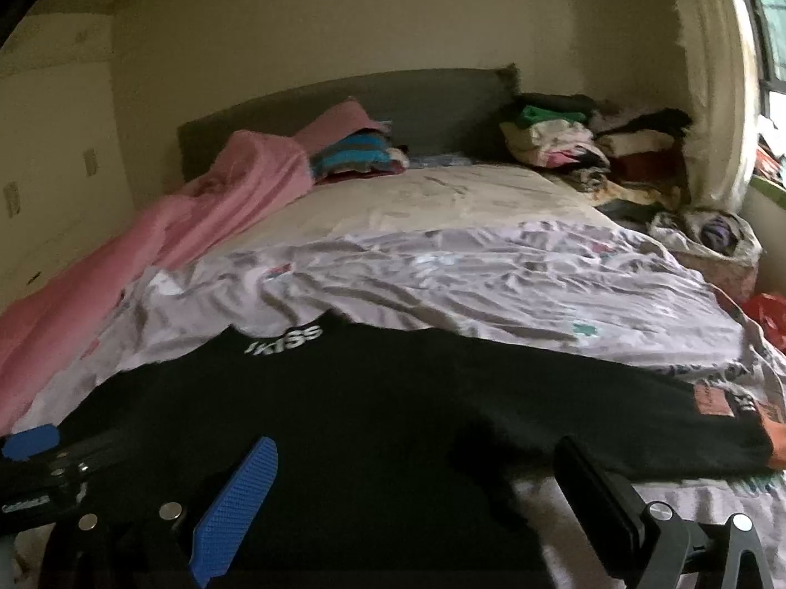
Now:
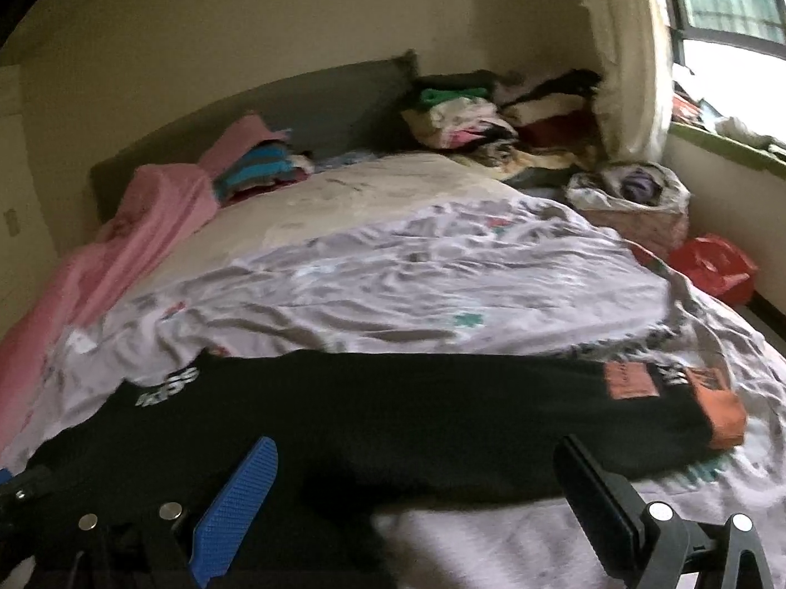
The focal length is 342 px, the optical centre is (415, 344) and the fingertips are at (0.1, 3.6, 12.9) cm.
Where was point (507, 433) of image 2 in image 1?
[625, 426]
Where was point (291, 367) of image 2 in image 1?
[428, 343]
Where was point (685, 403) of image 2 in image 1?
[753, 427]
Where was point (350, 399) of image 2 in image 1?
[490, 378]
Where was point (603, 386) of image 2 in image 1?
[693, 402]
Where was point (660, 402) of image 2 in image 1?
[735, 422]
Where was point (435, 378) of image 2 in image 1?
[563, 372]
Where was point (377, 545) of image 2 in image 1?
[520, 505]
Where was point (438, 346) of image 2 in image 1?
[562, 347]
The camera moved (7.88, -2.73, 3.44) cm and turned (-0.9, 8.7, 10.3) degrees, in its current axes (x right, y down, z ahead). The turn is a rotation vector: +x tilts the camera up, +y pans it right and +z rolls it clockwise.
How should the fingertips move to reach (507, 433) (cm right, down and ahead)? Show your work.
Same point in image 1: (625, 426)
Lens distortion: too large to triangulate
Depth ≈ 22.6 cm
Right of the camera ≈ 6.4 cm
Down from the camera ≈ 6.2 cm
From the fingertips = (right, down, depth) - fingertips = (6.4, 6.2, 22.6) - (0.1, 3.6, 12.9) = (6.3, 2.6, 9.7) cm
Is that point where the fingertips would close? no
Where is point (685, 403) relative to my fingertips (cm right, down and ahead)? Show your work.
Same point in image 1: (753, 427)
Lens distortion: too large to triangulate
Depth ≈ 20.0 cm
Right of the camera ≈ 20.8 cm
Down from the camera ≈ 4.6 cm
From the fingertips = (right, down, depth) - fingertips = (20.8, 4.6, 20.0) - (0.1, 3.6, 12.9) = (20.7, 1.0, 7.1) cm
Is that point where the fingertips would close? no
